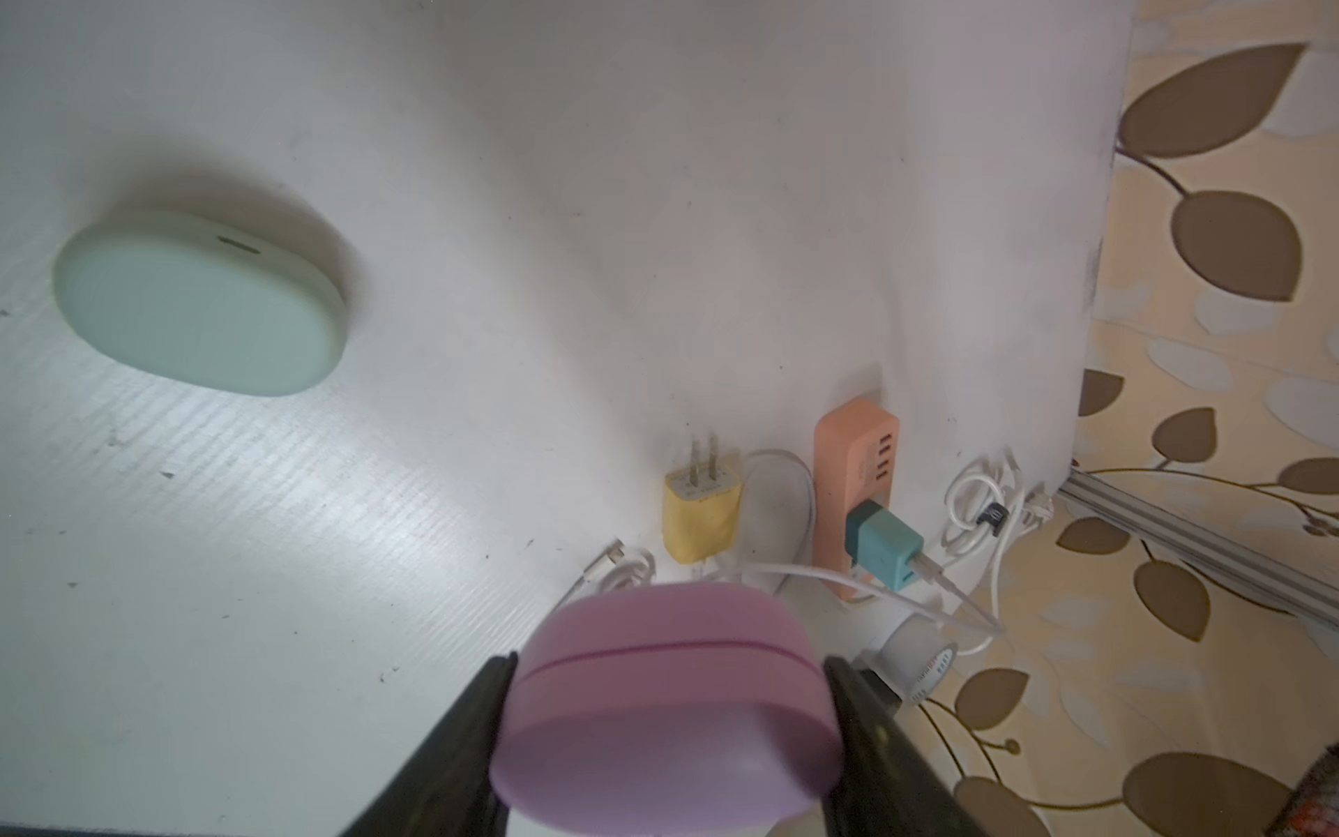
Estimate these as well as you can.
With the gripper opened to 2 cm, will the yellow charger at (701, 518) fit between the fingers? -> no
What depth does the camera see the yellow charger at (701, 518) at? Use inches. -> ~10.1 in
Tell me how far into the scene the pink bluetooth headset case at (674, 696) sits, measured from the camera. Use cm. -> ~6.5 cm
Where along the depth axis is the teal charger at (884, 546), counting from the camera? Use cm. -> ~30.9 cm
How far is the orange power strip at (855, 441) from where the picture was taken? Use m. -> ~0.301 m
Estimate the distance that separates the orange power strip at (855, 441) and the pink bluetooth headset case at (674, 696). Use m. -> ~0.265 m
